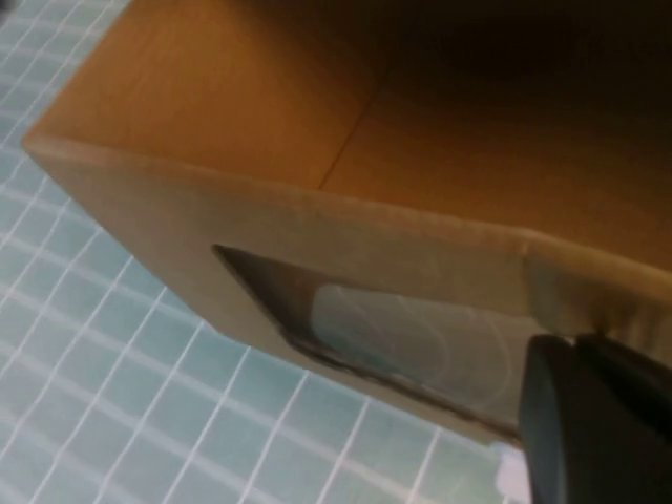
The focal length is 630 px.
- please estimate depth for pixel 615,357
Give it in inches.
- approx. 3.8 inches
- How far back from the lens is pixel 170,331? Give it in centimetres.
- approx. 48.5 centimetres
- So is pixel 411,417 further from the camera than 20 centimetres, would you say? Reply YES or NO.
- YES
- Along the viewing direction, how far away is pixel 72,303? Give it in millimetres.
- approx. 530 millimetres
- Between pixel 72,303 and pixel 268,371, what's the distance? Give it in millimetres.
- approx. 196 millimetres
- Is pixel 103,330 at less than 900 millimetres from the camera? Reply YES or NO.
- YES
